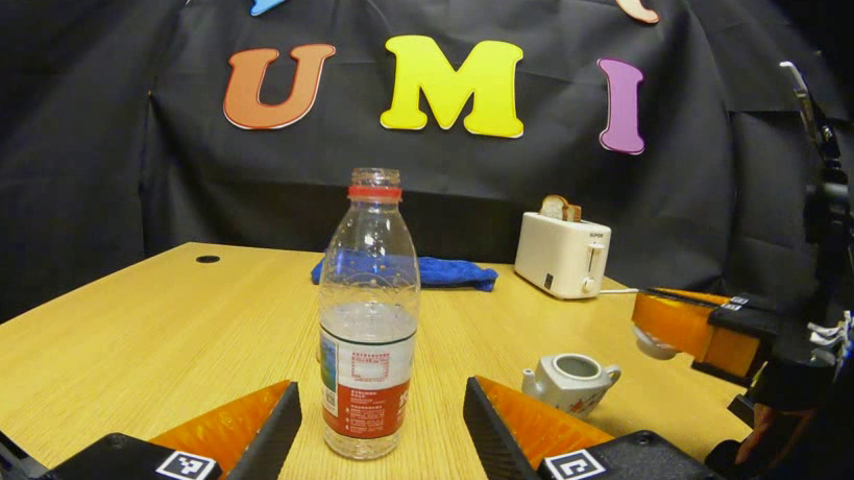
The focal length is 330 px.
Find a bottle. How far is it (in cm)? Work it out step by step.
Location: (371, 267)
Endpoints: (319, 313), (417, 313)
Size in the image = 417 − 319 = 98 px
True size ≈ 5.1 cm
Distance from the camera = focal length × true size / size in the image = 330 × 5.1 / 98 = 17.2 cm
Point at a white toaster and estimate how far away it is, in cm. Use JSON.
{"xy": [561, 246], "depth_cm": 52.1}
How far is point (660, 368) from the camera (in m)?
0.288
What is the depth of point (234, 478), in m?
0.067
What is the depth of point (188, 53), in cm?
65.4
